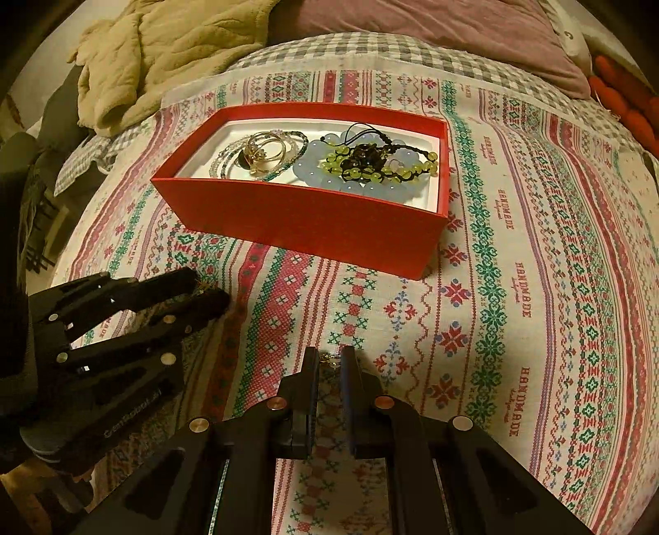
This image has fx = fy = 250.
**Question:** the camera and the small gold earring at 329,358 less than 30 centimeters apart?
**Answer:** yes

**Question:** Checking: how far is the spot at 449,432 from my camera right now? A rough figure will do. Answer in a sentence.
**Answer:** The distance from the camera to the spot at 449,432 is 6 centimeters.

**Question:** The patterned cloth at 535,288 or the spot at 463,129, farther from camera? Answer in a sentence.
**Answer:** Measured from the camera, the farther of the patterned cloth at 535,288 and the spot at 463,129 is the spot at 463,129.

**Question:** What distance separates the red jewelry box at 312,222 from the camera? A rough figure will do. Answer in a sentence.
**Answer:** The estimated depth of the red jewelry box at 312,222 from the camera is 13 centimeters.

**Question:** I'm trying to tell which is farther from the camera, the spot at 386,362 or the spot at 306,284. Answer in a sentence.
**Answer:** Depth comparison of the spot at 386,362 and the spot at 306,284: the farther is the spot at 306,284.

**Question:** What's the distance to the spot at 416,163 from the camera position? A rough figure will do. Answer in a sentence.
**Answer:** Looking through the camera, the spot at 416,163 is about 12 centimeters away.

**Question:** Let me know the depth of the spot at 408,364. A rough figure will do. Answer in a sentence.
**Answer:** In this image, the depth of the spot at 408,364 is roughly 12 centimeters.

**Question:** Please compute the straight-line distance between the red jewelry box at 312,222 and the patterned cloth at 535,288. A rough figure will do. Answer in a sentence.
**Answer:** Measured in 3D, the distance from the red jewelry box at 312,222 to the patterned cloth at 535,288 is 15 centimeters.

